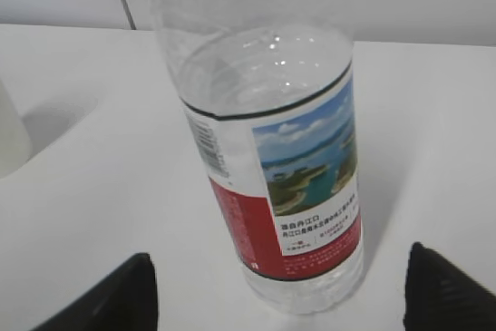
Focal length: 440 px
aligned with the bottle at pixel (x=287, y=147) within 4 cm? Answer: yes
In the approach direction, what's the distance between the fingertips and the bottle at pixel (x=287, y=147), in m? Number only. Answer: 0.040
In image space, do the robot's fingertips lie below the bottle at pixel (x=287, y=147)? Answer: yes
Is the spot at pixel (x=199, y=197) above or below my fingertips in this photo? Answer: above
